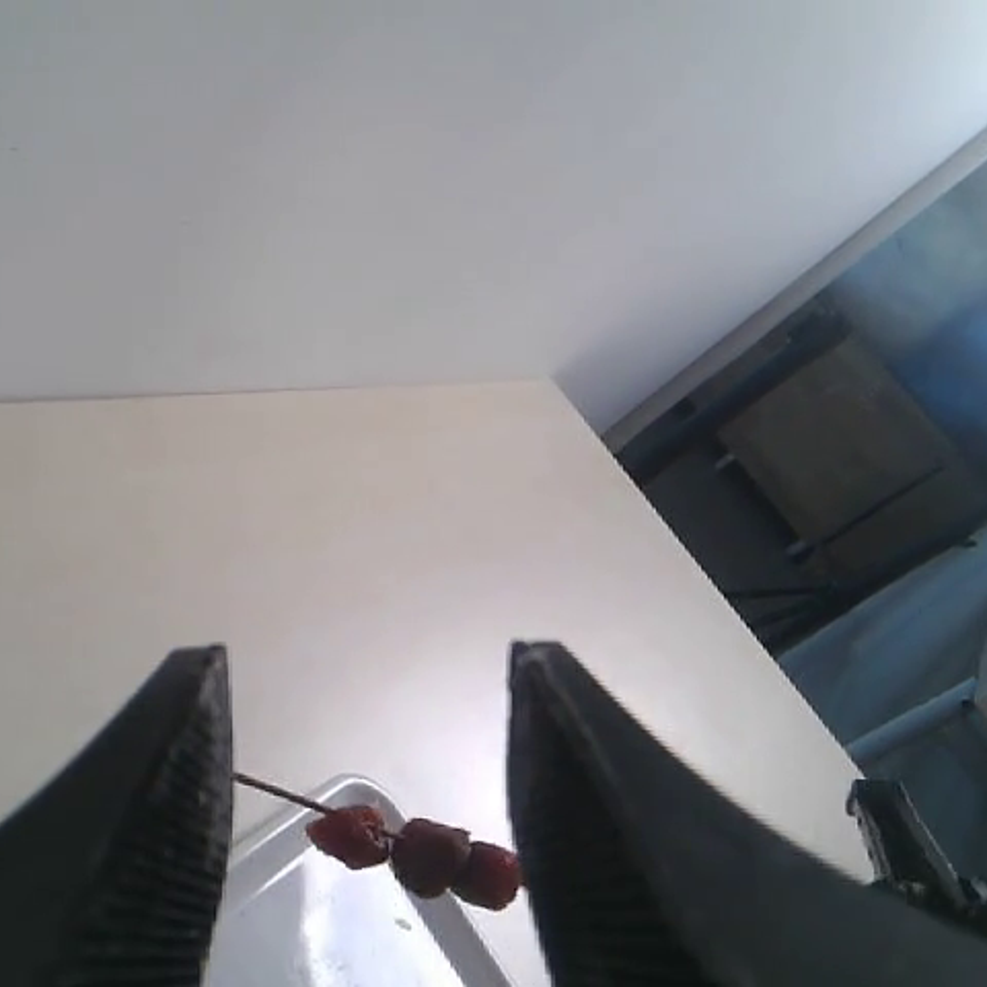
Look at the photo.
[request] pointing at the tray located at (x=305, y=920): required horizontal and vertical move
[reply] Left by 0.9in, then down by 9.9in.
